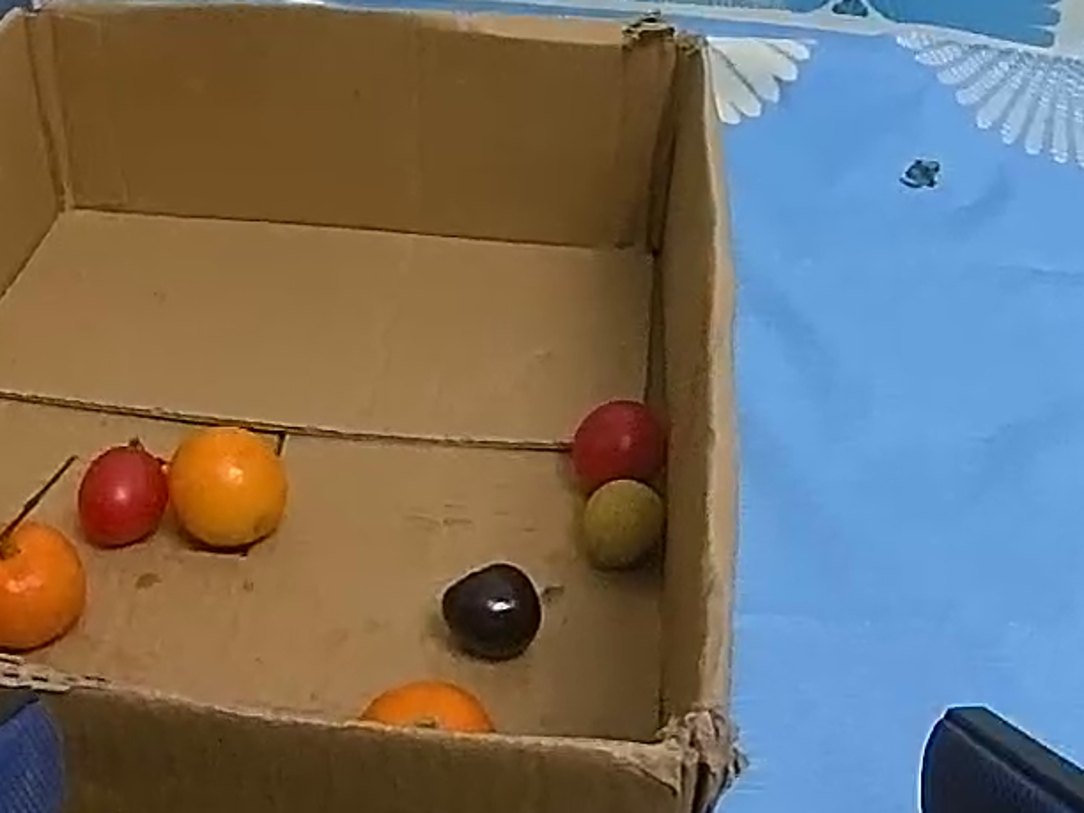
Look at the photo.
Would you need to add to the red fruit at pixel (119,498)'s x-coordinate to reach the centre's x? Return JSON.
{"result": "yes"}

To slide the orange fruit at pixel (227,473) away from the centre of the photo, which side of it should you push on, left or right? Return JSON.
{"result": "right"}

